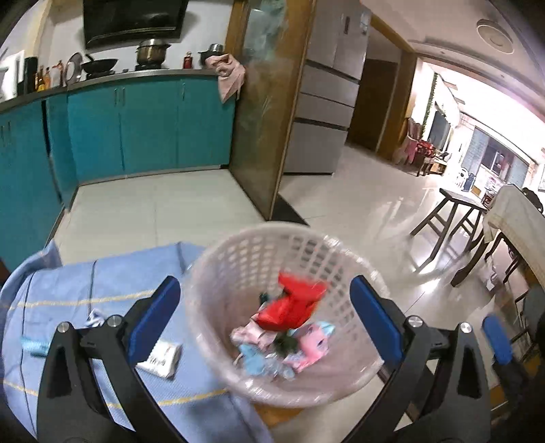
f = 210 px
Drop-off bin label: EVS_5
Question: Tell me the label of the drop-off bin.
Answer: The drop-off bin label is EVS_5.

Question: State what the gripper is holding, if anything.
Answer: Nothing that can be seen

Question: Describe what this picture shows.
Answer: A pale round tub with small colourful items inside sits beside a blue striped cloth with a few small items on it, in a kitchen with teal cabinets, while dark gripper parts show at the bottom edge.

Question: Out of the pale pink basket at (218,273) and the grey fridge at (324,102), which one is the farther away?
Answer: The grey fridge.

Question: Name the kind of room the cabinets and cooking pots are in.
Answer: A kitchen

Question: How far off is the point at (321,277) from whoever took this picture (centimeters)? Roughly is fine.
Answer: 36 cm.

